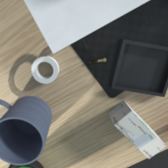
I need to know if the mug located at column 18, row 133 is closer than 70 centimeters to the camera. yes
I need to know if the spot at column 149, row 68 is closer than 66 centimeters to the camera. yes
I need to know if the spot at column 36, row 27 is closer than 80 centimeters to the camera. yes
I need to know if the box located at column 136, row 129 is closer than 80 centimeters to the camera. yes
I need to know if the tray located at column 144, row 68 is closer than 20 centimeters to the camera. no
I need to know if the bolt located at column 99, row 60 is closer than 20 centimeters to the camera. no
